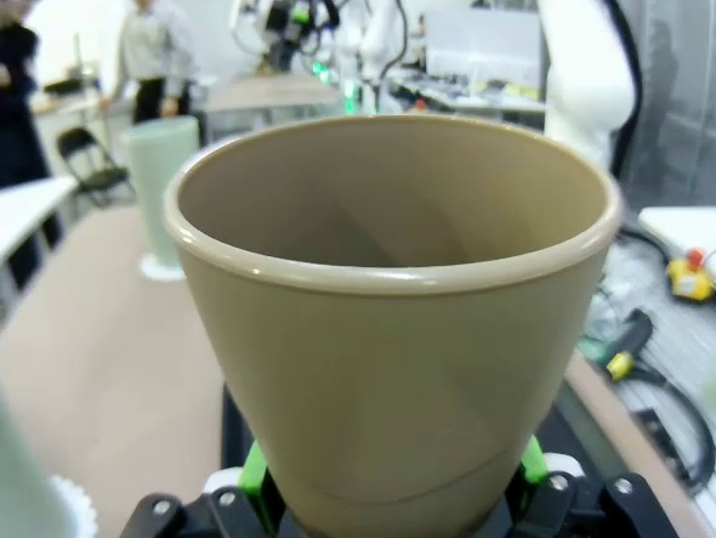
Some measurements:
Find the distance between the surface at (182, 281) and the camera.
18.7in.
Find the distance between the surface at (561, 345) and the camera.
2.5in.
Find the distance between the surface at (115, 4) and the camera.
109.9in.
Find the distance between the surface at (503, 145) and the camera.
3.9in.
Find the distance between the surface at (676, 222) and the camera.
33.0in.
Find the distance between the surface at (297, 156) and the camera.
4.2in.
